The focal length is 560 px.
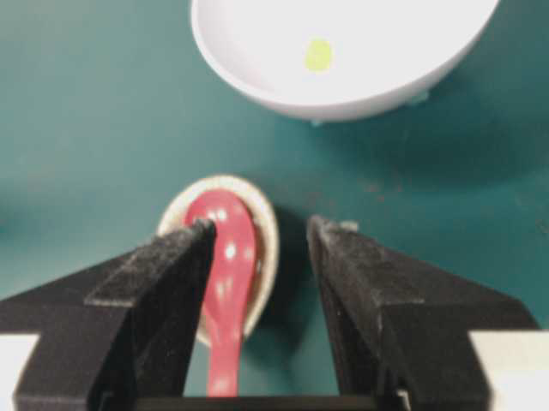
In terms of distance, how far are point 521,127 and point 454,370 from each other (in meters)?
0.253

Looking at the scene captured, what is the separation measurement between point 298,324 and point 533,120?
0.537 feet

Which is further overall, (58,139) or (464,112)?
(58,139)

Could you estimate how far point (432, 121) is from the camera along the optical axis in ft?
1.016

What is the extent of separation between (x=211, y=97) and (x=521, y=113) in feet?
0.602

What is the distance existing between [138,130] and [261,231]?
130 mm

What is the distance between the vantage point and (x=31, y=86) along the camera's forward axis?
40.5cm

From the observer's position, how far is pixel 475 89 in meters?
0.312

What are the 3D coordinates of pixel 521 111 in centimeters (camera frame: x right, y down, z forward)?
(13.4, -5.5, 29.8)

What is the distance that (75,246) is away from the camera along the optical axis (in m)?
0.331

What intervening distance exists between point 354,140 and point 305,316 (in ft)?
0.344

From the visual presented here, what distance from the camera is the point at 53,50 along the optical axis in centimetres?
41.8

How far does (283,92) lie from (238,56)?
0.031 m

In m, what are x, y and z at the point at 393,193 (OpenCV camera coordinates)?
(0.065, -0.011, 0.296)

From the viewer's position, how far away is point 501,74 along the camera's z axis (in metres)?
0.312

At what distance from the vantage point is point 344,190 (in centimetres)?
30.4

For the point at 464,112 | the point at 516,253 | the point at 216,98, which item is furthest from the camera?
the point at 216,98

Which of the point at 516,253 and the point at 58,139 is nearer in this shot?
the point at 516,253

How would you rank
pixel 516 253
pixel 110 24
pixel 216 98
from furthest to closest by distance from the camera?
pixel 110 24 > pixel 216 98 > pixel 516 253

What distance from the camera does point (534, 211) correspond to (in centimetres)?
27.2

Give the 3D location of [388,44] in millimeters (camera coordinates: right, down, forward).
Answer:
(68, -98, 322)

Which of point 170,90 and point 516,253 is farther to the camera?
point 170,90

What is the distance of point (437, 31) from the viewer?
30.3cm
